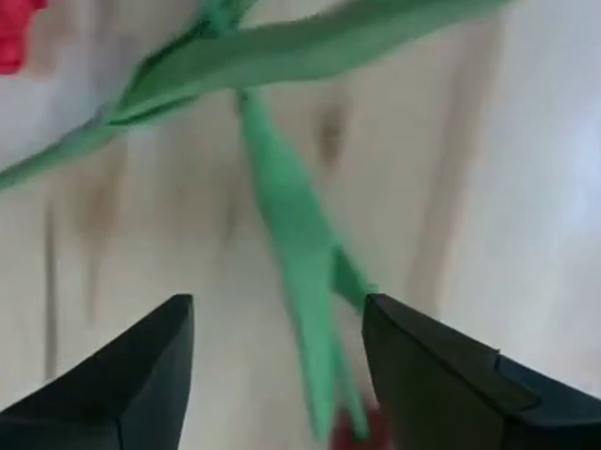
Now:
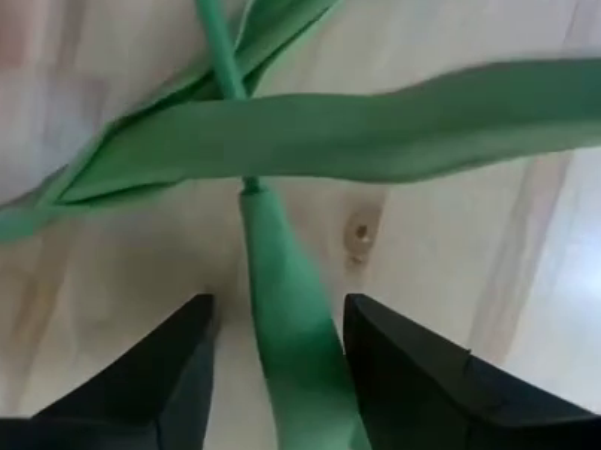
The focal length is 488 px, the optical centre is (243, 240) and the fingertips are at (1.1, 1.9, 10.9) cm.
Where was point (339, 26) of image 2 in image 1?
out of view
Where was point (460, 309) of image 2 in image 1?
[418, 189]
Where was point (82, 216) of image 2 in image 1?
[132, 134]
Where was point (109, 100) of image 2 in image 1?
[136, 55]
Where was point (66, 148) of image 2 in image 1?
[110, 90]
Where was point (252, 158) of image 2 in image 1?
[245, 72]
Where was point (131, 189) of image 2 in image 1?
[164, 106]
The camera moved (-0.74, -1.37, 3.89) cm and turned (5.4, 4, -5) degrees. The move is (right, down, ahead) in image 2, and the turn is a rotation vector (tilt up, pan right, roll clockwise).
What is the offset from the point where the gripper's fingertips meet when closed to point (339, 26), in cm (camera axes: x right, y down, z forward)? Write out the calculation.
Match in image 1: out of view, so can't triangulate
Estimated depth ≈ 9.7 cm
Right of the camera = (x - centre x) * depth / focal length = (339 - 243) * 9.7 / 488 = 1.9 cm
Down from the camera = (y - centre y) * depth / focal length = (26 - 240) * 9.7 / 488 = -4.3 cm
From the fingertips = (right, down, depth) - fingertips = (1.9, -4.3, 9.7) - (1.1, 1.9, 10.9) = (0.8, -6.2, -1.2) cm
If I closed now, would that point be between the fingertips? no
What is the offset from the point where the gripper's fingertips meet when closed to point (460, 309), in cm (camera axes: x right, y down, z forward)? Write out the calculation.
Match in image 1: (418, 189)
Lens distortion: small
Without the rotation = (418, 189) rotated by (-5.4, -4, 5) degrees = (382, 249)
Disparity in x = 382 - 460 = -78 px
Pixels from centre = 382 - 243 = 139 px
Depth = (focal length * move right - pixels from centre * move ahead) / disparity = (488 * (-0.74) - 139 * 3.89) / (-78) = (-361.12 - 540.71) / (-78) = -901.83 / (-78) = 11.6 cm
Right of the camera = (x - centre x) * depth / focal length = (460 - 243) * 11.6 / 488 = 5.2 cm
Down from the camera = (y - centre y) * depth / focal length = (309 - 240) * 11.6 / 488 = 1.6 cm
From the fingertips = (right, down, depth) - fingertips = (5.2, 1.6, 11.6) - (1.1, 1.9, 10.9) = (4.1, -0.3, 0.7) cm
If I closed now, would that point be between the fingertips? maybe
